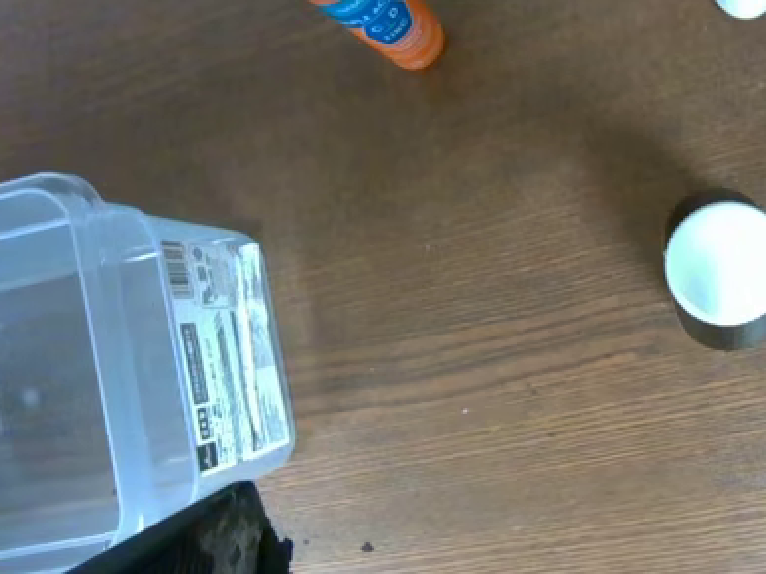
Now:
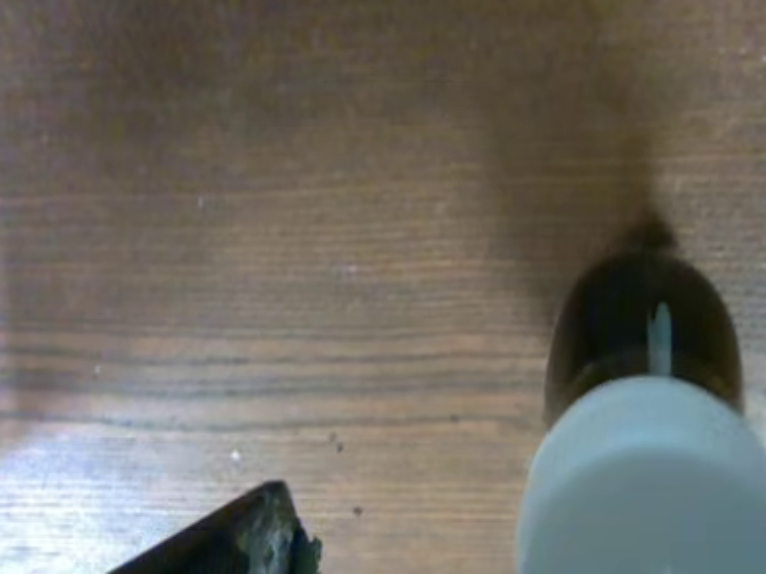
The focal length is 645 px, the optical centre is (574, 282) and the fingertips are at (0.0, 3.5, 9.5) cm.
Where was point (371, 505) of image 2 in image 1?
[560, 429]
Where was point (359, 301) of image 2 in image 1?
[533, 290]
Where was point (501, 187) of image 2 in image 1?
[612, 197]
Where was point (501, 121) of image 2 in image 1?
[606, 158]
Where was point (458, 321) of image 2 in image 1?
[599, 289]
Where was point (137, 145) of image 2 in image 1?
[387, 221]
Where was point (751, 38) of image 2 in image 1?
[748, 76]
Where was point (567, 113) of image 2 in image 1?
[645, 144]
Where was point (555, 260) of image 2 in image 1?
[654, 236]
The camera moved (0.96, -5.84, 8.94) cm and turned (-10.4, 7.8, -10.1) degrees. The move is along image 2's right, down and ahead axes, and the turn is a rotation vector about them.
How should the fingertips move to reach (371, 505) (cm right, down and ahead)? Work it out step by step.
Same point in image 1: (560, 429)
Lens distortion: small
Without the rotation = (560, 429) rotated by (10.4, -7.8, 10.1) degrees = (458, 299)
Disparity in y = 299 − 505 = -206 px
Pixels from centre = 299 − 282 = 17 px
Depth = (focal length × move down − pixels from centre × move ahead) / disparity = (645 × (-5.84) − 17 × 8.94) / (-206) = (-3766.8 − 151.98) / (-206) = -3918.78 / (-206) = 19.0 cm
Right of the camera = (x − centre x) × depth / focal length = (371 − 574) × 19.0 / 645 = -6.0 cm
Down from the camera = (y − centre y) × depth / focal length = (505 − 282) × 19.0 / 645 = 6.6 cm
Offset = (right, down, depth) − fingertips = (-6.0, 6.6, 19.0) − (0.0, 3.5, 9.5) = (-6.0, 3.1, 9.5) cm
Would the fingertips close on that exact spot? no
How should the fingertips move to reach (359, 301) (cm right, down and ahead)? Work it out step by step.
Same point in image 1: (533, 290)
Lens distortion: small
Without the rotation = (533, 290) rotated by (10.4, -7.8, 10.1) degrees = (452, 156)
Disparity in y = 156 − 301 = -145 px
Pixels from centre = 156 − 282 = -126 px
Depth = (focal length × move down − pixels from centre × move ahead) / disparity = (645 × (-5.84) − (-126) × 8.94) / (-145) = (-3766.8 − (-1126.44)) / (-145) = -2640.36 / (-145) = 18.2 cm
Right of the camera = (x − centre x) × depth / focal length = (359 − 574) × 18.2 / 645 = -6.1 cm
Down from the camera = (y − centre y) × depth / focal length = (301 − 282) × 18.2 / 645 = 0.5 cm
Offset = (right, down, depth) − fingertips = (-6.1, 0.5, 18.2) − (0.0, 3.5, 9.5) = (-6.1, -3.0, 8.7) cm
Would the fingertips close on that exact spot? no
